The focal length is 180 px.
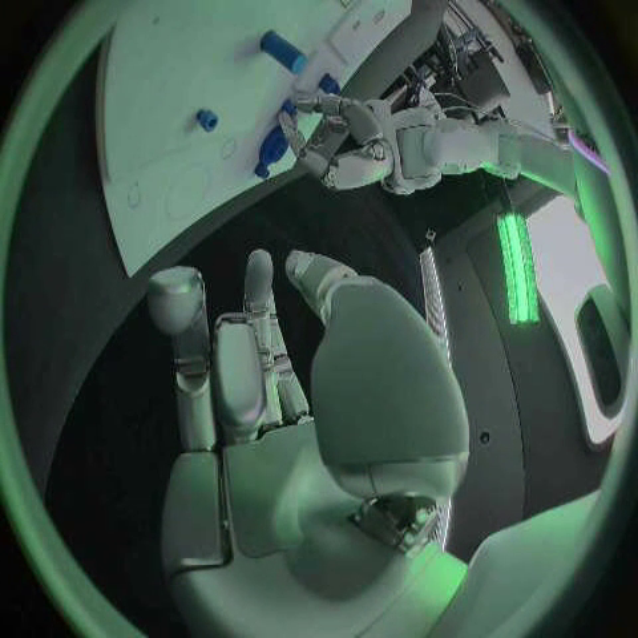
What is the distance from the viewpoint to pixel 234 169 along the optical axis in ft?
0.689

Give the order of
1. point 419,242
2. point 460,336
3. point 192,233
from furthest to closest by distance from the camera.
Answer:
point 419,242
point 460,336
point 192,233

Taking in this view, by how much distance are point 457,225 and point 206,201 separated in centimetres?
302.3

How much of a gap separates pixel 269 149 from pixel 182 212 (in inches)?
5.81

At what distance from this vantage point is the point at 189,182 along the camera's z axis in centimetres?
15.0

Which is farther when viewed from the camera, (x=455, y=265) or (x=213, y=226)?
(x=455, y=265)

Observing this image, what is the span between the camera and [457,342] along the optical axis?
148.3 centimetres

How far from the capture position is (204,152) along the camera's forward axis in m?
0.135

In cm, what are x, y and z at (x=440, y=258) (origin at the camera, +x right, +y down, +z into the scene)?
(176.9, -67.5, 209.2)

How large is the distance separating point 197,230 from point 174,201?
0.134 metres

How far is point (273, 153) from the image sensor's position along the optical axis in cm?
23.9

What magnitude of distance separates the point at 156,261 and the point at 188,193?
0.108m

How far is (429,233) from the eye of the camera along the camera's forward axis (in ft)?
7.269

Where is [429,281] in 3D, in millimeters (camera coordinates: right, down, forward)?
(1563, -406, 2109)

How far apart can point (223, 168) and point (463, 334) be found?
6.900 feet

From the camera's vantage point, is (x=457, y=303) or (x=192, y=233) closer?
(x=192, y=233)

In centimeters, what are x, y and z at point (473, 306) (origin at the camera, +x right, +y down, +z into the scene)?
(169.7, -10.5, 145.9)

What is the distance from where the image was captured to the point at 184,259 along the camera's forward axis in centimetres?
25.8

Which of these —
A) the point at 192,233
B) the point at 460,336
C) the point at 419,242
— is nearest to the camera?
the point at 192,233

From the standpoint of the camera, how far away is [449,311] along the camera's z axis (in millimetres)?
1693

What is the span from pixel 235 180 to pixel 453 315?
218.2 centimetres

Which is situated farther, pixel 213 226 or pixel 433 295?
pixel 433 295

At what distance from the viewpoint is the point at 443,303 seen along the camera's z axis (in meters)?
1.808
